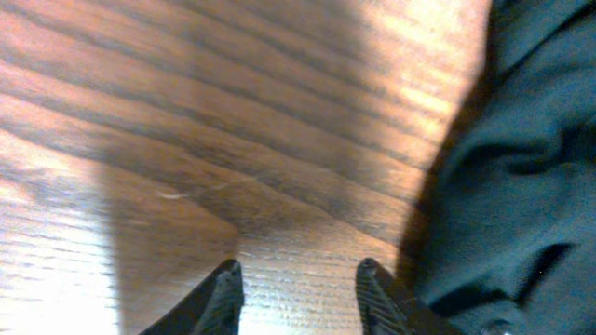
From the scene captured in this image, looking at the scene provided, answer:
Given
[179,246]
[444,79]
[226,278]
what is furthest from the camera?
[444,79]

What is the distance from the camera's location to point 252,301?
10.9cm

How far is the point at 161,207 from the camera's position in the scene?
0.10m

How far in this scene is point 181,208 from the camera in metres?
0.10

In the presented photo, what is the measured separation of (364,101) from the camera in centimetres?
11.6

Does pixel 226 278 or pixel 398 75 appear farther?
pixel 398 75

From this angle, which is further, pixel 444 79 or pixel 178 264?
pixel 444 79

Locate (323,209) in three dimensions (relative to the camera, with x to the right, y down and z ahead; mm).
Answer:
(9, 16, 114)

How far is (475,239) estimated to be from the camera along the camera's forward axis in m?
0.11

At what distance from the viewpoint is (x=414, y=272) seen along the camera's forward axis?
128mm

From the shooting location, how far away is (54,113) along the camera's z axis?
87mm

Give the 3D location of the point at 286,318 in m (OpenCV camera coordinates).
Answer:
(-0.005, 0.057, 0.113)

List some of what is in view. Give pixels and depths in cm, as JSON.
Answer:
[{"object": "shirt", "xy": [526, 186], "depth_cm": 11.1}]

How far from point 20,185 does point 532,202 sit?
0.17 m

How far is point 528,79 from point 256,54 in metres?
0.10

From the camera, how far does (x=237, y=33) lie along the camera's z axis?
10.1 cm

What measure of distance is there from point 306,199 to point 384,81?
2.17 inches

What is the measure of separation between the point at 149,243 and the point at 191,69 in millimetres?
58
